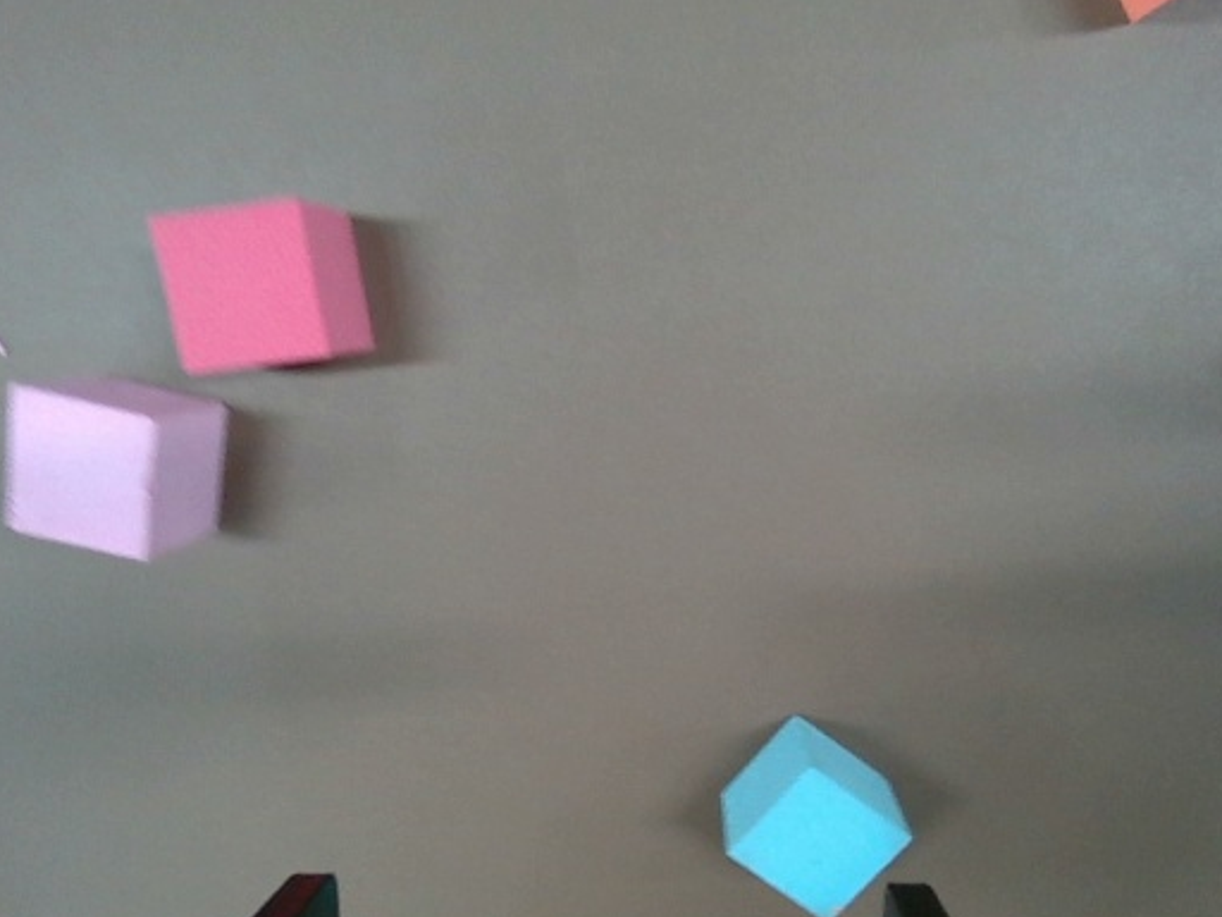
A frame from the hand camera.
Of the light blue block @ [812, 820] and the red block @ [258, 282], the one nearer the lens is the red block.
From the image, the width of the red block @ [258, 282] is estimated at 3.1 in.
